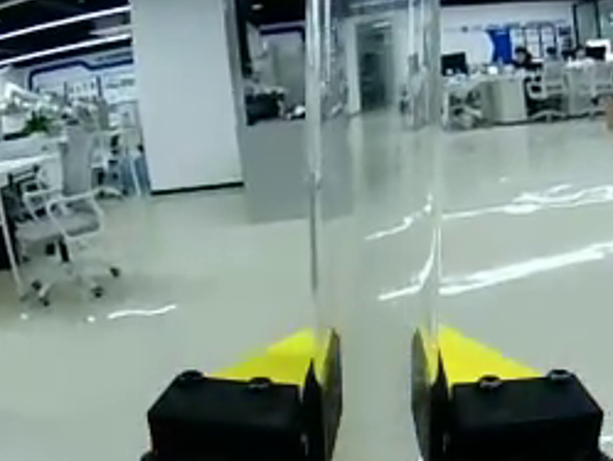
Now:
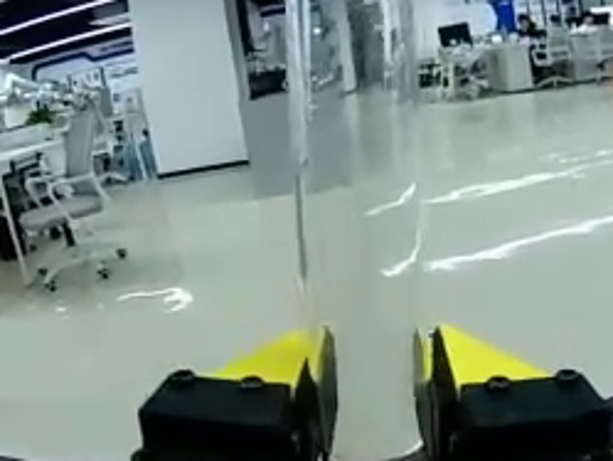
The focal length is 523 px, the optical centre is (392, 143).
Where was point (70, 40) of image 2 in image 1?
[69, 48]
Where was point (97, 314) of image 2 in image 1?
[90, 329]
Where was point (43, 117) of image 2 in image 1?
[39, 125]
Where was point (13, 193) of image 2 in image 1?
[9, 203]
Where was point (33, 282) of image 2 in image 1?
[26, 294]
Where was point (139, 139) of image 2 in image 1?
[134, 154]
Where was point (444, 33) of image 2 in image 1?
[443, 61]
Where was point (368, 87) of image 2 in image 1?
moved
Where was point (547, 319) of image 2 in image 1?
[530, 357]
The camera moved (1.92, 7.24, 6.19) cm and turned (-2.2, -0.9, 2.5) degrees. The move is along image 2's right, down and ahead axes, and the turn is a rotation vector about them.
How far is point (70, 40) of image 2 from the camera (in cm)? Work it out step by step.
Same point in image 1: (69, 48)
Lens distortion: too large to triangulate
Depth by eye ≈ 501.2 cm
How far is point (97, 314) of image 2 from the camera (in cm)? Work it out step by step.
Same point in image 1: (90, 329)
Lens distortion: too large to triangulate
Depth by eye ≈ 201.8 cm
